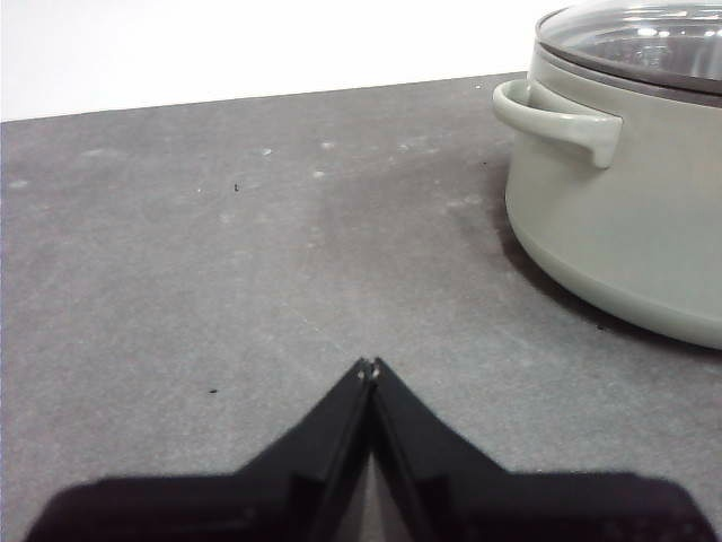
**Need depth of pixel (331, 517) from the camera. Tell me briefly.**
The picture puts pixel (331, 517) at a depth of 7.9 centimetres.

**Compare the depth of pixel (107, 426) and pixel (210, 340). Which is farther? Answer in a sentence.**
Of the two, pixel (107, 426) and pixel (210, 340), the farther is pixel (210, 340).

**Compute the depth difference, pixel (200, 121) minus pixel (390, 484). Answer in a sentence.**
The additional distance from the camera to pixel (200, 121), beyond pixel (390, 484), is 52.6 centimetres.

**Please tell me the depth of pixel (466, 497) as seen from the camera. Tell me briefly.**
The camera sees pixel (466, 497) at a depth of 5.4 centimetres.

**How far is pixel (192, 132) from where the picture was taken? Tell me briefly.**
Measured from the camera, pixel (192, 132) is 58.9 centimetres away.

**How distant is pixel (390, 484) from pixel (466, 497)? Tell me briefly.**
The distance from pixel (466, 497) to pixel (390, 484) is 4.5 centimetres.

